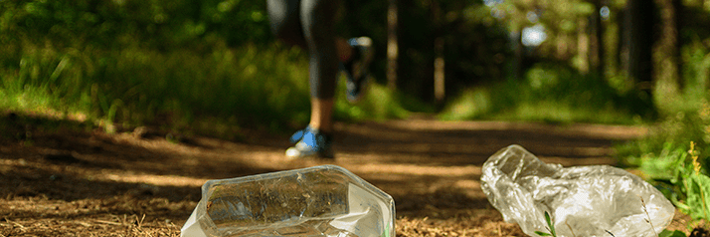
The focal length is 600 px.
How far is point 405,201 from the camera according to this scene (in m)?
2.15

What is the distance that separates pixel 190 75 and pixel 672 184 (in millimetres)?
3699

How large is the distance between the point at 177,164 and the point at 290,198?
151 centimetres

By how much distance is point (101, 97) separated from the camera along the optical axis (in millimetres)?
3584

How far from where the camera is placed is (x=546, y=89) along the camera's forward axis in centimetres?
949

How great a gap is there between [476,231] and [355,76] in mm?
1787

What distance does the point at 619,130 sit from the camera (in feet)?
20.4

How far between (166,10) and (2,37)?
586 cm

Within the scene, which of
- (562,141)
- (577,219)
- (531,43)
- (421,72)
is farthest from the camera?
(531,43)

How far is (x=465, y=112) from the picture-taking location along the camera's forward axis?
418 inches

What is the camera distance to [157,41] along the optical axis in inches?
256

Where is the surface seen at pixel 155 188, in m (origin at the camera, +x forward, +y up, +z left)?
(2.12, -0.25, 0.71)

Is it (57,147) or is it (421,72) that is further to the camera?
(421,72)

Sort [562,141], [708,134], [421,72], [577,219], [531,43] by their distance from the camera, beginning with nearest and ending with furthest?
[577,219], [708,134], [562,141], [421,72], [531,43]

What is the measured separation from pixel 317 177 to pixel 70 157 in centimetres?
160

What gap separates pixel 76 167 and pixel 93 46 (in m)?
2.67

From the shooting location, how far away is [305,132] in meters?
3.10

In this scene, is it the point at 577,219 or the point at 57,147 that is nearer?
the point at 577,219

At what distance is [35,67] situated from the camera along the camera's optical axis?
3.56m

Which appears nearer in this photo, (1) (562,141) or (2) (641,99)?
(1) (562,141)

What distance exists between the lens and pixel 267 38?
1296 centimetres

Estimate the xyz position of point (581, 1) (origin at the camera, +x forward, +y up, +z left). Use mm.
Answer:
(16612, 3192, -6134)

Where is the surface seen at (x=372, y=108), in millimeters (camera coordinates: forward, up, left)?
(8421, 149, -233)
